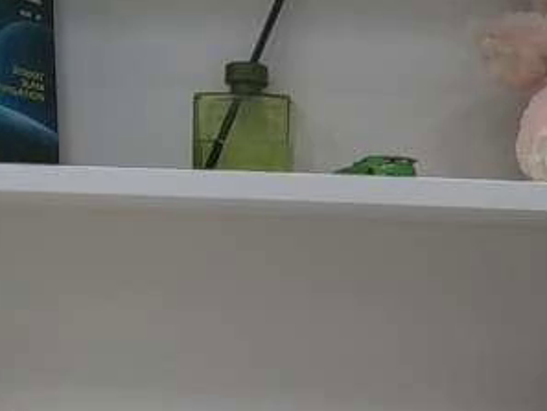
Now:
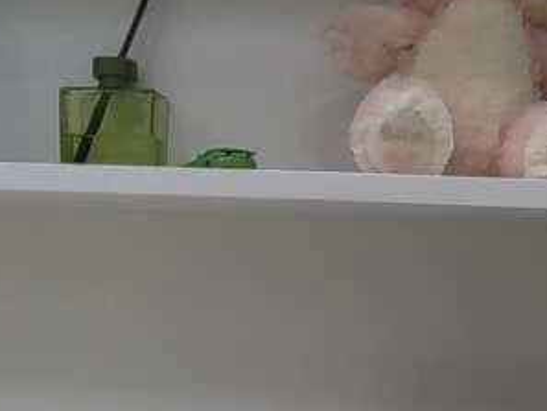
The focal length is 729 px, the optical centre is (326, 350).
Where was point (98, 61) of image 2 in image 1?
[230, 67]
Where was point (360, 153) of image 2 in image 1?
[536, 162]
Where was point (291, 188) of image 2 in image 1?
[480, 198]
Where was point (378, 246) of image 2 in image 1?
[506, 253]
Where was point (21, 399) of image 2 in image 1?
[138, 404]
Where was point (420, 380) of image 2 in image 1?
[545, 388]
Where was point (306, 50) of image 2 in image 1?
[437, 56]
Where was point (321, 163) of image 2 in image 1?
[450, 169]
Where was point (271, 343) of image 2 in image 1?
[395, 350]
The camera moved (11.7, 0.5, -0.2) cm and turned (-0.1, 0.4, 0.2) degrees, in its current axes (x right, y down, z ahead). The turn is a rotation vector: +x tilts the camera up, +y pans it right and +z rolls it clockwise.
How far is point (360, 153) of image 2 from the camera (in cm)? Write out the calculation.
Same point in image 1: (536, 162)
Lens distortion: small
Without the rotation = (536, 162) rotated by (0.1, -0.4, -0.2) degrees = (530, 160)
Disparity in x = 530 − 360 = 170 px
Pixels from centre = 530 − 326 = 204 px
Depth = (focal length × move right − pixels from centre × move ahead) / disparity = (729 × 11.7 − 204 × (-0.2)) / 170 = (8529.3 − (-40.8)) / 170 = 8570.1 / 170 = 50.4 cm
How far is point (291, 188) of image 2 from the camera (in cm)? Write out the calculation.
Same point in image 1: (480, 198)
Lens distortion: small
Without the rotation = (480, 198) rotated by (0.1, -0.4, -0.2) degrees = (474, 196)
Disparity in x = 474 − 291 = 183 px
Pixels from centre = 474 − 326 = 148 px
Depth = (focal length × move right − pixels from centre × move ahead) / disparity = (729 × 11.7 − 148 × (-0.2)) / 183 = (8529.3 − (-29.6)) / 183 = 8558.9 / 183 = 46.8 cm
